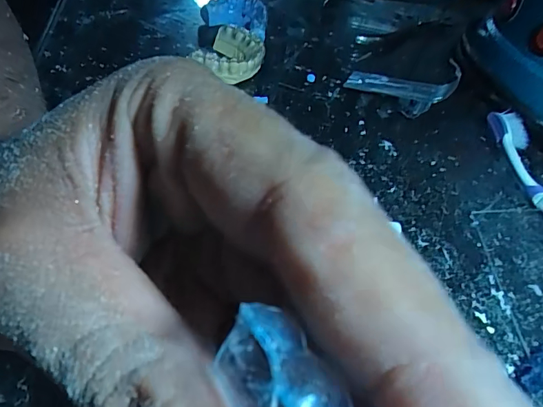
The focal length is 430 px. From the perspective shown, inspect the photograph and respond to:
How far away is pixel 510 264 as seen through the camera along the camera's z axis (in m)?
0.237

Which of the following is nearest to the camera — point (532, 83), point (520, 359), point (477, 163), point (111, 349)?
point (111, 349)

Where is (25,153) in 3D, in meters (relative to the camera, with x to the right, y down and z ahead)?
(-0.050, -0.010, 0.081)

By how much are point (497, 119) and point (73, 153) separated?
1.001ft

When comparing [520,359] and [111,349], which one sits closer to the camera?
[111,349]

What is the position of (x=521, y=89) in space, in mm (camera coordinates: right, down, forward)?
(169, -79, 325)

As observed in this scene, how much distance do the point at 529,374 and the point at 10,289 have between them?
0.208 m

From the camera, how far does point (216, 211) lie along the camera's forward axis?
0.067 meters

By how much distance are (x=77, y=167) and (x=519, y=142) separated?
298 mm

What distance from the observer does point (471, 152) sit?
0.983ft

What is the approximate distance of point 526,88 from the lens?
0.324 meters

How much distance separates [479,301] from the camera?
0.219 metres

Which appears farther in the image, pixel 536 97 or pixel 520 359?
pixel 536 97

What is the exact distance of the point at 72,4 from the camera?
0.318 meters

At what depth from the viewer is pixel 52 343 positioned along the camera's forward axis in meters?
0.061

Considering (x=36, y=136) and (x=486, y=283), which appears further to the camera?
(x=486, y=283)

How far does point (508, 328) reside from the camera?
0.214 metres

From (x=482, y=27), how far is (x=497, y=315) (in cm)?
25.3

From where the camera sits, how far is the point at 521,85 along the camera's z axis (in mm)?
326

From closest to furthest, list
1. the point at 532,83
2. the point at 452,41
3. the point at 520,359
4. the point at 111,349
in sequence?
1. the point at 111,349
2. the point at 520,359
3. the point at 532,83
4. the point at 452,41

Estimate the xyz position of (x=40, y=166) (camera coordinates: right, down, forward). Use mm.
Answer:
(-45, -7, 78)
